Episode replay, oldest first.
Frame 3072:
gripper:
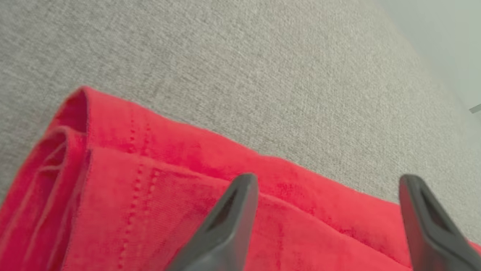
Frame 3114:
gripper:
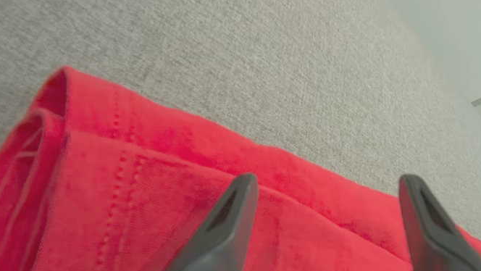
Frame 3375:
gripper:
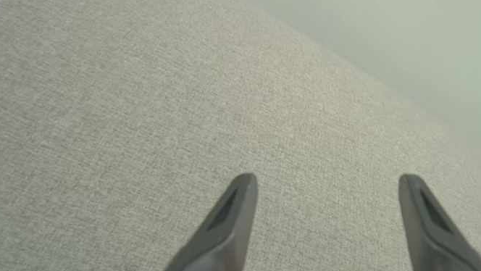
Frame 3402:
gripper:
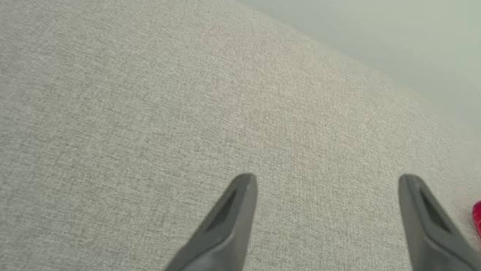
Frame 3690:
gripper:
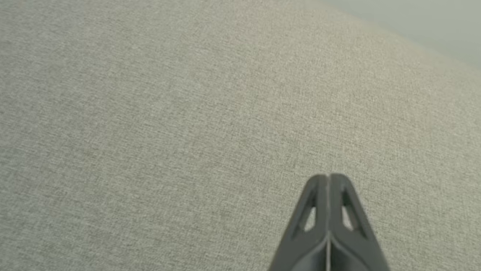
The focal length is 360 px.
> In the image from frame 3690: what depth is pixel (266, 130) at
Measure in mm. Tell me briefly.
The camera is 244 mm from pixel (266, 130).
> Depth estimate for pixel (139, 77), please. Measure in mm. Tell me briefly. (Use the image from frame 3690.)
About 260 mm from the camera.
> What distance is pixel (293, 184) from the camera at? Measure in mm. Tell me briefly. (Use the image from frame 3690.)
The camera is 218 mm from pixel (293, 184).
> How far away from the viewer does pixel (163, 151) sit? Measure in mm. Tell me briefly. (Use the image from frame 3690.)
Approximately 221 mm.
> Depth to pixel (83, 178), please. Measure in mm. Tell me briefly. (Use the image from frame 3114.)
Roughly 94 mm from the viewpoint.
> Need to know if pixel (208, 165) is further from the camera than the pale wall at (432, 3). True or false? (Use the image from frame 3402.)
false
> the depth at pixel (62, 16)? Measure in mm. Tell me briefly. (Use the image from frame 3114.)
The depth is 138 mm.
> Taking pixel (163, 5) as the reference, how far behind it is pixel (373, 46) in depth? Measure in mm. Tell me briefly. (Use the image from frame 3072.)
Estimated 131 mm.
